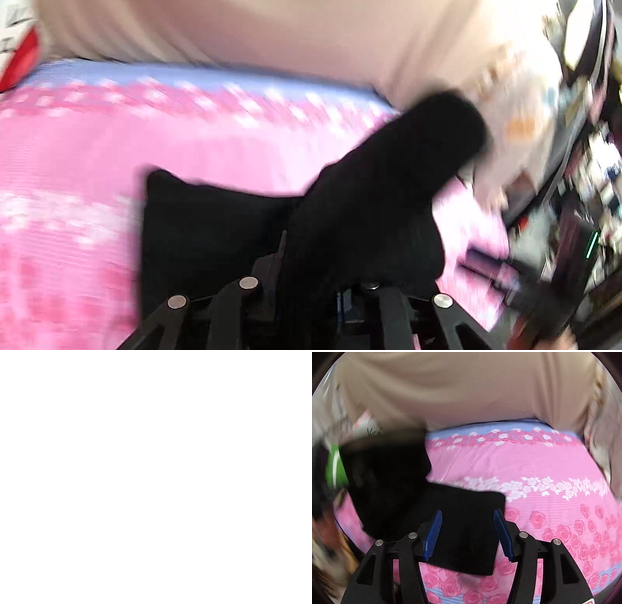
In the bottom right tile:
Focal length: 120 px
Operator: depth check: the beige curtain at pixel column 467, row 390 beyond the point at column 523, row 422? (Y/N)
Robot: N
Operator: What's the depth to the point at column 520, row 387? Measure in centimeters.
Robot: roughly 34.5 centimeters
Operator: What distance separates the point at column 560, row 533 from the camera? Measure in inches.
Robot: roughly 5.8 inches
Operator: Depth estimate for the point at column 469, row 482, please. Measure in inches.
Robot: roughly 10.8 inches
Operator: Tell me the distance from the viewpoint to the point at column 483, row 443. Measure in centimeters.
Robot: roughly 38.8 centimeters
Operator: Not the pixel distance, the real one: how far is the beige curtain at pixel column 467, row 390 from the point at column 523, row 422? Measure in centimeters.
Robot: roughly 28.6 centimeters
